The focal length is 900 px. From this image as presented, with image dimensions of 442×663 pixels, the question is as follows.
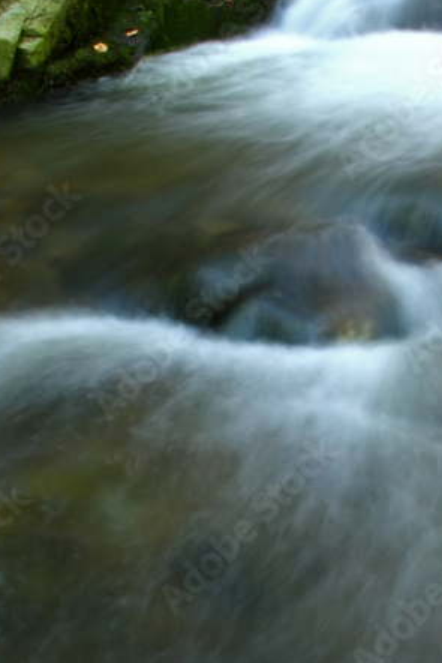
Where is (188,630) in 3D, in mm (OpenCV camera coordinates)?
(-112, 1060, 3213)

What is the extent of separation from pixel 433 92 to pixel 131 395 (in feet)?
15.4

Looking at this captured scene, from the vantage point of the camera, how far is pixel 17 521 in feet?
12.1

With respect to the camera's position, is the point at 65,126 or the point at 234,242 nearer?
the point at 234,242

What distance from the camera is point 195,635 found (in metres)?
3.20

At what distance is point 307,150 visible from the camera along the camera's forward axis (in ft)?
22.5

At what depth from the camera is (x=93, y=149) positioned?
6.84 m

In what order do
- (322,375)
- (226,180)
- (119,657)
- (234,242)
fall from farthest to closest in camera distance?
(226,180), (234,242), (322,375), (119,657)

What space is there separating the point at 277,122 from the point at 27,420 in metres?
3.99

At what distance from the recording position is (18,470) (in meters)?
3.95

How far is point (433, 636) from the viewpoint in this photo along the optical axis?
3109mm

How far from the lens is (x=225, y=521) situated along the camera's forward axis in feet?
12.0

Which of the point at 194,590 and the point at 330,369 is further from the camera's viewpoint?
the point at 330,369

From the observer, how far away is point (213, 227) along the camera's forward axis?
575cm

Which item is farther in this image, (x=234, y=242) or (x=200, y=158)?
(x=200, y=158)

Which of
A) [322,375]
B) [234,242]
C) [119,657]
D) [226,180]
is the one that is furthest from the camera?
[226,180]

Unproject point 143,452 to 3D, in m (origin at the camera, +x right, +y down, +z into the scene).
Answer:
(-0.33, 0.53, 3.99)

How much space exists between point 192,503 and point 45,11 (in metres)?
4.94

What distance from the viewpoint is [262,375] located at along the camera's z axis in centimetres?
446

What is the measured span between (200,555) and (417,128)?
4602 millimetres

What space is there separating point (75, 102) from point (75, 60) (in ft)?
1.35

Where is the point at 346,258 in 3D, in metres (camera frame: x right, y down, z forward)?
(0.73, -0.42, 5.14)

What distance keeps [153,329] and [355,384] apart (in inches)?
46.0
